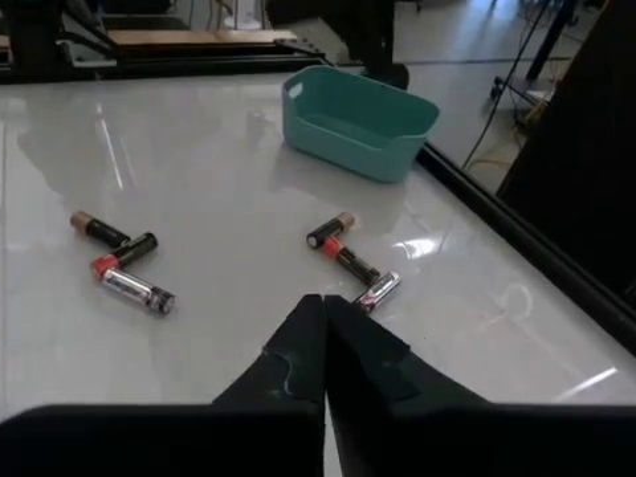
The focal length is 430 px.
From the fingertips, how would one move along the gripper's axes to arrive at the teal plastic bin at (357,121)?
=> Go 78 mm to the right, 11 mm up and 419 mm forward.
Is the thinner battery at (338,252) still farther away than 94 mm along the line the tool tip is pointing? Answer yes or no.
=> yes
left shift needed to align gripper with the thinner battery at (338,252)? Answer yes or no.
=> no
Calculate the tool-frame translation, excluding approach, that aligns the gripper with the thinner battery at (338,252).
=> The alignment correction needed for the thinner battery at (338,252) in the gripper's frame is 35 mm to the right and 71 mm down.
